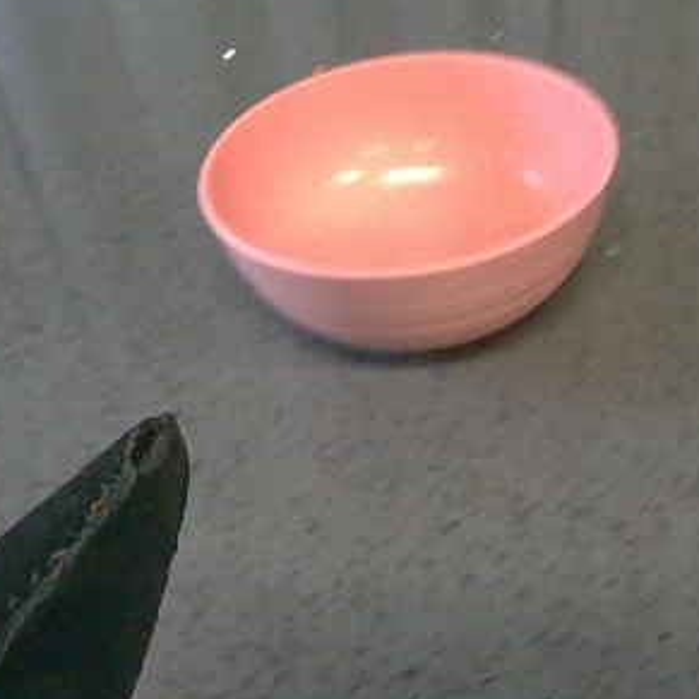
Input: Before the grasp: does the bowl located at column 411, row 198 fit within a 5.1 cm grip aperture? True or false?
Output: false
Input: Looking at this photo, what's the depth of the bowl located at column 411, row 198? [centimeters]
Output: 38.0 cm
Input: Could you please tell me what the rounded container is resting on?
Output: A grey, speckled surface.
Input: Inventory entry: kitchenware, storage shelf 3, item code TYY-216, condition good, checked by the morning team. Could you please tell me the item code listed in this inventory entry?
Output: TYY-216
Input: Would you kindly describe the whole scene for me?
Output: An empty pink bowl with a shiny interior sits on a grey, speckled surface. A dark, pointed gripper tip with a worn edge reaches in from the lower left. Light reflects off the inside of the bowl.
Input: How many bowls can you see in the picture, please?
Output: Just one.
